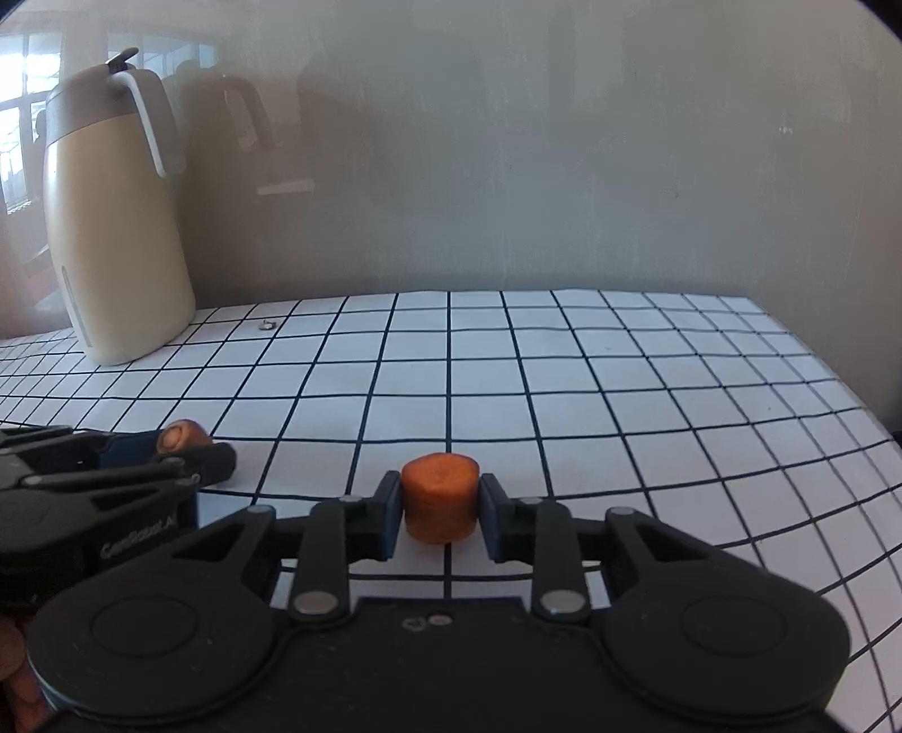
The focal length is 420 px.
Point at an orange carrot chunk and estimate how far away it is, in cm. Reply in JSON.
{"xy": [440, 484], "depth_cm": 13.0}
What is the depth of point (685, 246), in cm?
36.7
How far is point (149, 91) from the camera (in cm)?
20.5
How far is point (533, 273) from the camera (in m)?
0.395
